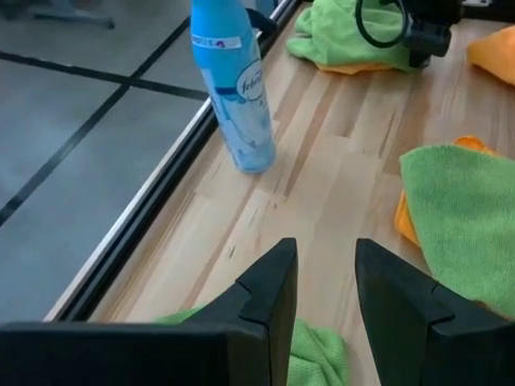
Would you say the bottle at 234,91 is left or right of the gripper? -> Left.
Question for the scene: gripper goes 50 cm ahead in its facing direction — is the bottle at 234,91 still beyond it? Answer yes or no. -> No.
